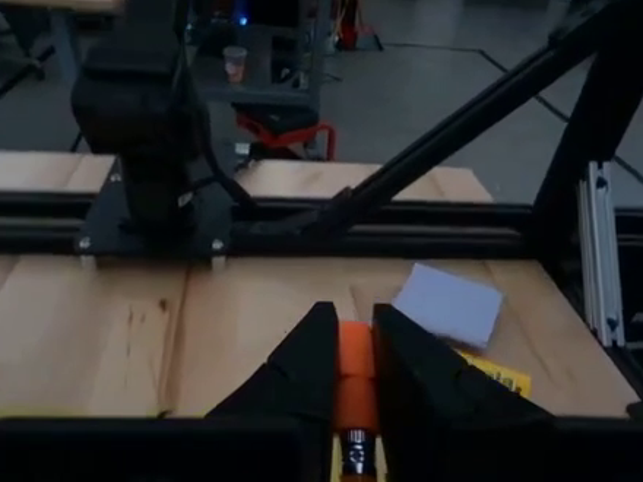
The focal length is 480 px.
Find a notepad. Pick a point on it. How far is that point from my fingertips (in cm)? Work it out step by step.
Where the fingertips would meet: at (357, 332), depth ≈ 11.0 cm
Notepad: at (447, 300), depth ≈ 38.4 cm
Forward = object depth - fingertip depth = 38.4 - 11.0 = 27.4 cm
Right of the fingertips ≈ 9.9 cm
Down from the fingertips ≈ 2.2 cm
Distance = √(forward² + right² + down²) = √(27.4² + 9.9² + 2.2²) = 29.2 cm
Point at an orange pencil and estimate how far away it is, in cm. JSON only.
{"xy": [354, 365], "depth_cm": 9.5}
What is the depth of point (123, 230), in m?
0.402
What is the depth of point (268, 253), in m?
0.436
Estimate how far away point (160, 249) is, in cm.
39.4
